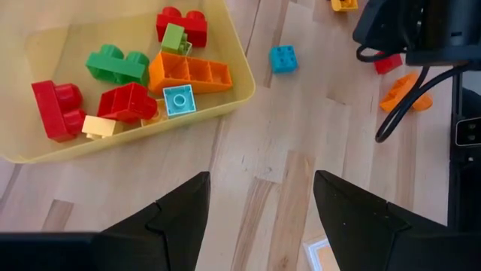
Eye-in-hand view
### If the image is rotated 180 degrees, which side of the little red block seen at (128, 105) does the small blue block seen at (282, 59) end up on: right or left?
Left.

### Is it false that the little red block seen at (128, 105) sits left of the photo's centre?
No.

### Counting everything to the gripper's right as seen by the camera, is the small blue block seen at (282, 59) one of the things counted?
Yes.

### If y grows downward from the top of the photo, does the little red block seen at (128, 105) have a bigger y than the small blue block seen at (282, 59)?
Yes.

